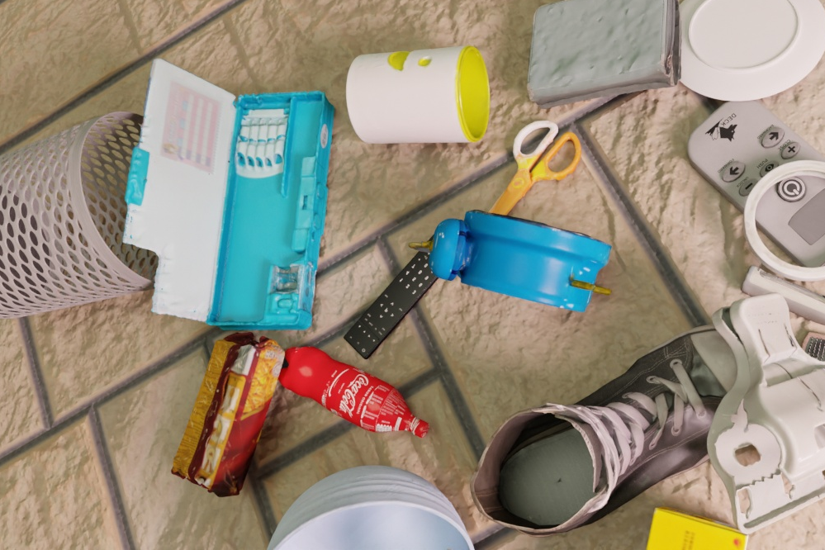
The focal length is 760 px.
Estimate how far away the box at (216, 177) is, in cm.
69.0
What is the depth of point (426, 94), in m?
0.632
